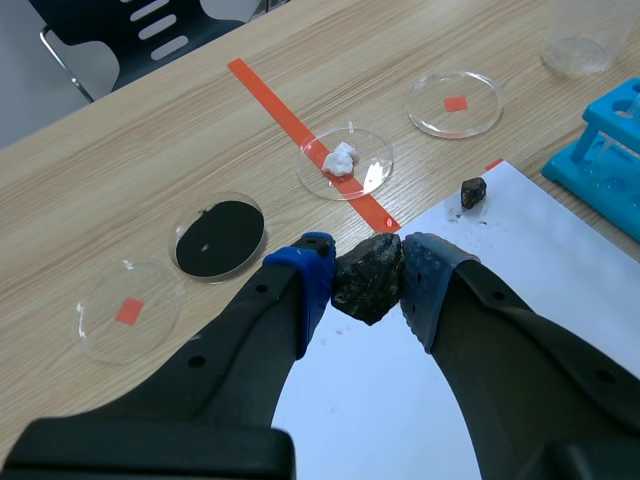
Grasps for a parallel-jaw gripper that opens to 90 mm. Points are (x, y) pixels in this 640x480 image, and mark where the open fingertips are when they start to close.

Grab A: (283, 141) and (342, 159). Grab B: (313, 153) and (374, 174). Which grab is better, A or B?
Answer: B

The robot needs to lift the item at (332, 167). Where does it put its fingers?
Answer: [[322, 155], [365, 173]]

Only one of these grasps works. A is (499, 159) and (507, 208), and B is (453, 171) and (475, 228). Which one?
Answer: B

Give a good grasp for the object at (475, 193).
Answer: [[446, 191], [498, 202]]

